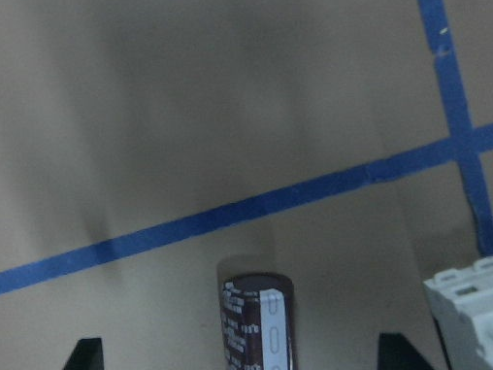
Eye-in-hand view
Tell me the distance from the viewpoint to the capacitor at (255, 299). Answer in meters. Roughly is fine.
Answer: 0.19 m.
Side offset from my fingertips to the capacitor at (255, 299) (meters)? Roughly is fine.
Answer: Right by 0.01 m.
